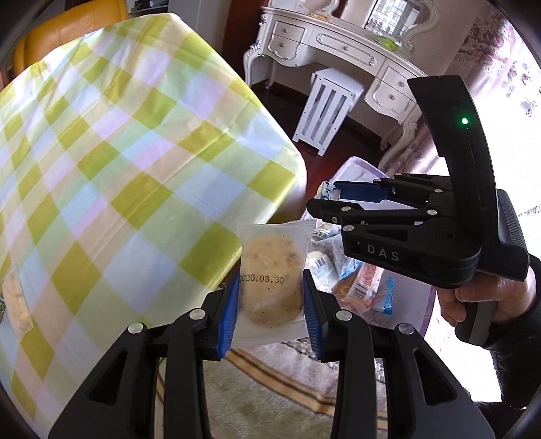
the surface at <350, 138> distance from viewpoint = 1.477 m
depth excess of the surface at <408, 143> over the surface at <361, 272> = 0.670 m
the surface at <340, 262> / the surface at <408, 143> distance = 1.135 m
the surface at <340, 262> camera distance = 0.302 m
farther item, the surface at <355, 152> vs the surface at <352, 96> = the surface at <355, 152>
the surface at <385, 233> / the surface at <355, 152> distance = 1.495 m
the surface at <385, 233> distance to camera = 0.105 m
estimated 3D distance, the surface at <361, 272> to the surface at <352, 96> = 0.945 m
